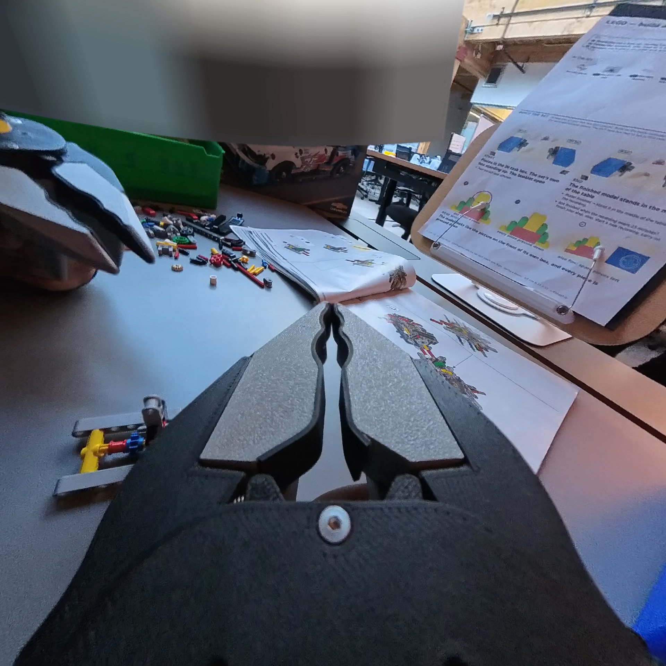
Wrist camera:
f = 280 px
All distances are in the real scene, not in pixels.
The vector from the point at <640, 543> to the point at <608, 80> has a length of 567 mm.
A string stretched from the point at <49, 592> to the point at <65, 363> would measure 142 mm.
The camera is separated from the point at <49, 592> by 114 mm.
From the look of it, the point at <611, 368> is 417 mm from the camera.
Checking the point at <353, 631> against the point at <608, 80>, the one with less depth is the point at <353, 631>.
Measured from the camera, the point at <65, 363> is 200 mm away.
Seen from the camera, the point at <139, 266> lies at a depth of 325 mm.
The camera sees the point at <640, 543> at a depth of 197 mm.
